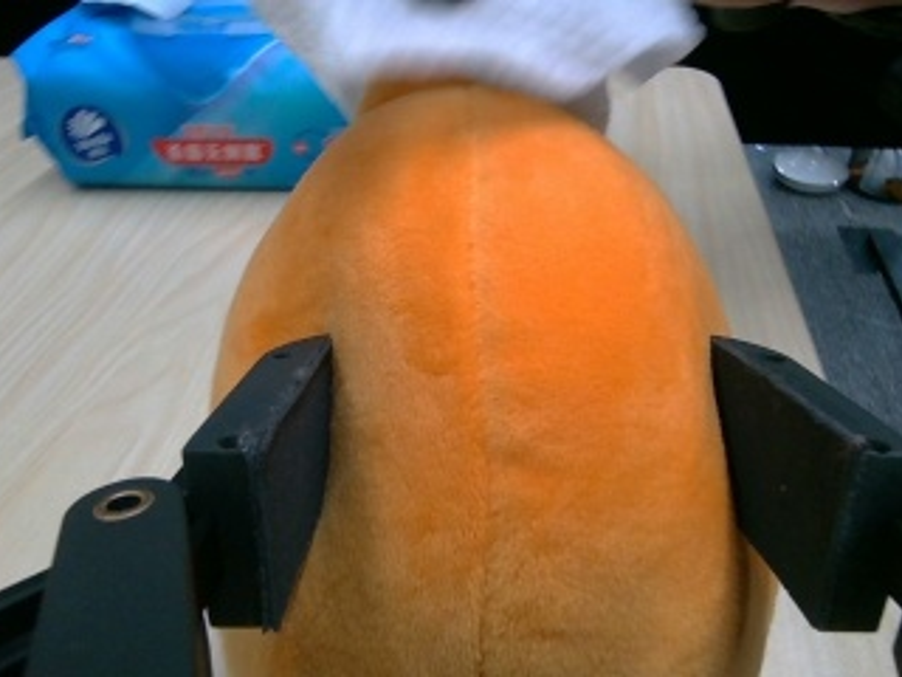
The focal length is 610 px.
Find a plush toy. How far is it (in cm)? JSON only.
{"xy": [528, 545], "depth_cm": 7.4}
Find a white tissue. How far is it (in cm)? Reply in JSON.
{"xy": [542, 49], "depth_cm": 10.8}
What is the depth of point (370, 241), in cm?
9.3
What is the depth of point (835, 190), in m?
1.480
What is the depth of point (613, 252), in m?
0.092
